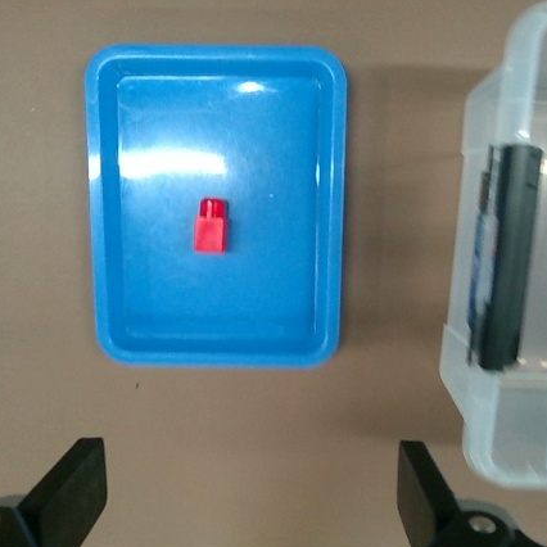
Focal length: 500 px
* **blue tray position in the image:** 152,316
